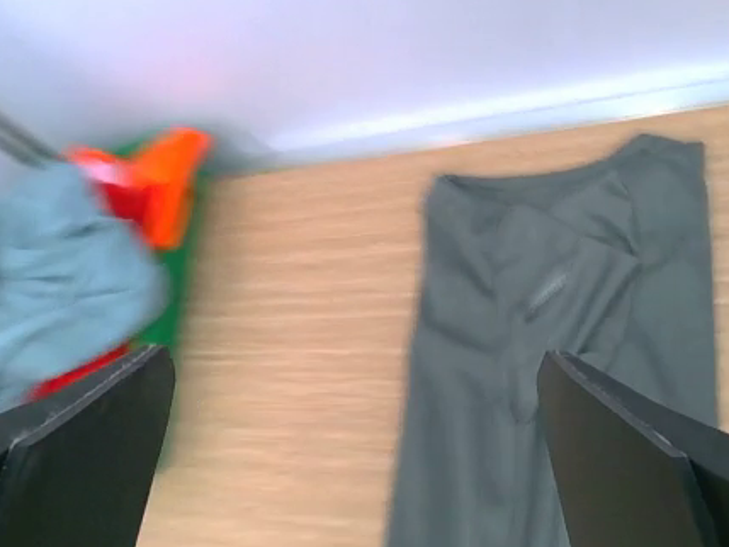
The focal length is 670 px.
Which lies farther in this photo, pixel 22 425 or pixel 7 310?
pixel 7 310

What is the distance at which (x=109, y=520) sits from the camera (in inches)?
4.51

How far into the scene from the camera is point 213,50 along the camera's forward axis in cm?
59.8

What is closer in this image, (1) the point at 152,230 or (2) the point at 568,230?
(2) the point at 568,230

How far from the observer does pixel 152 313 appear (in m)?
0.603

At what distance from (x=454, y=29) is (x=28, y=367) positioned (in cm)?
45.5

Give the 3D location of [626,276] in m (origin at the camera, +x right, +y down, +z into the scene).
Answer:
(0.193, 0.002, 0.490)

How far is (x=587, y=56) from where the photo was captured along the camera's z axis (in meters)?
0.541

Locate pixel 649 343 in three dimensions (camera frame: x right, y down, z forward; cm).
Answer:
(19.9, 4.9, 46.1)

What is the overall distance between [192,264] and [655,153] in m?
0.445

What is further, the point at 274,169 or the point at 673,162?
the point at 274,169

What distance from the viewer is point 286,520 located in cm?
52.4

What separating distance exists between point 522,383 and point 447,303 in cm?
9.3

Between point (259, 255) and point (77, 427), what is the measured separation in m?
0.558

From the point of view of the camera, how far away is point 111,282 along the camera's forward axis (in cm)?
58.3

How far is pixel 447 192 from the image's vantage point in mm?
584

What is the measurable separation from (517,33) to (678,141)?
0.496ft

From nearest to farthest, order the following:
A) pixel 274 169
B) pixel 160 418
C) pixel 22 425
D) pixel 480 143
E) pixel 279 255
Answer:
pixel 22 425
pixel 160 418
pixel 480 143
pixel 279 255
pixel 274 169

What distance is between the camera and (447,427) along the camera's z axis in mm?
499

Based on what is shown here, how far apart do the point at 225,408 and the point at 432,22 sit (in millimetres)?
373

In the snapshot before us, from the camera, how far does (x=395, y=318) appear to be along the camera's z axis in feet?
1.835

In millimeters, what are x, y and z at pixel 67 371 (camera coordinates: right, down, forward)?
(-256, 84, 568)

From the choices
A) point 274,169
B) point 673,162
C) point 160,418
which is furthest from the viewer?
point 274,169
